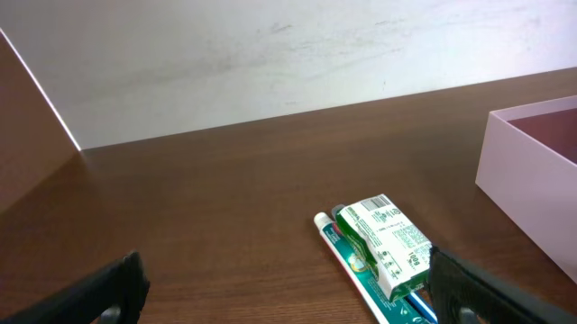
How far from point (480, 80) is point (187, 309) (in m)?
0.645

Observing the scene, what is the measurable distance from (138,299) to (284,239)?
0.247 m

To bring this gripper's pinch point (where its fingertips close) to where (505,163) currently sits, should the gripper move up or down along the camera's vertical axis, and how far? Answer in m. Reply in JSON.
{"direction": "up", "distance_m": 0.033}

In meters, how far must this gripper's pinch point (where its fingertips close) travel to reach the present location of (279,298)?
0.197

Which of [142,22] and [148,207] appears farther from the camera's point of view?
[142,22]

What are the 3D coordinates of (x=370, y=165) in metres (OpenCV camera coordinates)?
(0.116, 0.004, 0.418)

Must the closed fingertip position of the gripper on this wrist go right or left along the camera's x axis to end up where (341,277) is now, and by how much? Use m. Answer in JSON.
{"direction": "right", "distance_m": 0.050}

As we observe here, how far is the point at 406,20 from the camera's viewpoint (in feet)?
1.720

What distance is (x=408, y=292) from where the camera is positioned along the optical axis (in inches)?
9.22

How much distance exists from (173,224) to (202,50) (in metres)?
0.344

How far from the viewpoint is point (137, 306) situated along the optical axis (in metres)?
0.090

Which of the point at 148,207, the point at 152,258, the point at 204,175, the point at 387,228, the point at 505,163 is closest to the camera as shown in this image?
the point at 387,228

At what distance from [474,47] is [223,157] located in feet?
1.681

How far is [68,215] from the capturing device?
45.7cm

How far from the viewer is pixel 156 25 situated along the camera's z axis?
538 mm

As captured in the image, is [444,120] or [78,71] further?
[78,71]

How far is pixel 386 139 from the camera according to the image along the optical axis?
18.40 inches

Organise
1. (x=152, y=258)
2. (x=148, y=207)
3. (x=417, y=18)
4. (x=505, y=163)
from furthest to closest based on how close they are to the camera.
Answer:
(x=417, y=18)
(x=148, y=207)
(x=152, y=258)
(x=505, y=163)

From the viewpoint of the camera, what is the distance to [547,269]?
0.802 feet

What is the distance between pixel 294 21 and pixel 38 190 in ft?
1.903

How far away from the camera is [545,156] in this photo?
0.231 meters

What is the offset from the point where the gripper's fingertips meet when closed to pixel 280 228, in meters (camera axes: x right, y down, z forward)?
(-0.009, 0.044, 0.252)

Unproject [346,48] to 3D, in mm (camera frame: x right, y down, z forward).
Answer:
(108, -217, 552)

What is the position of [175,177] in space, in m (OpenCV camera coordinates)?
(-0.193, 0.026, 0.494)

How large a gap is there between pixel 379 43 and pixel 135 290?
0.571 m

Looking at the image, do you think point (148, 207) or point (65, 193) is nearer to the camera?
point (148, 207)

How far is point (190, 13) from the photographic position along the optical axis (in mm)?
526
